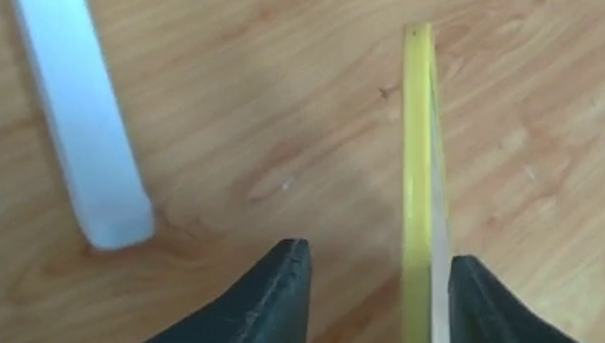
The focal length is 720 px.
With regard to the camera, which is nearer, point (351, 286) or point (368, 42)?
point (351, 286)

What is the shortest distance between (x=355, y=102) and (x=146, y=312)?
0.562 ft

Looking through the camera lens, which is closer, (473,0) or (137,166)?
(137,166)

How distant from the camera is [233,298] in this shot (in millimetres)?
112

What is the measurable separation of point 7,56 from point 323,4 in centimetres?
18.0

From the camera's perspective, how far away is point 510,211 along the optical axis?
1.537 feet

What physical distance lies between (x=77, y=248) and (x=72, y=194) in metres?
0.027

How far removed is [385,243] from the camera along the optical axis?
424 mm

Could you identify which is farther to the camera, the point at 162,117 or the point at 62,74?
the point at 162,117

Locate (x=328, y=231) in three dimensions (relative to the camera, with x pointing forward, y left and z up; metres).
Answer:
(0.410, -0.015, -0.034)

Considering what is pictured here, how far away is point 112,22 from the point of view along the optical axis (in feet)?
1.264

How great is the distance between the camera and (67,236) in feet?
1.159

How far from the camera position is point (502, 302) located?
0.106 meters

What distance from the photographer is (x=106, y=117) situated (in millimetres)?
353

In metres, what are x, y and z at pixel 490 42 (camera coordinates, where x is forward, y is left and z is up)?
(0.494, -0.132, 0.090)

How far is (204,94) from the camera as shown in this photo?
0.398 m
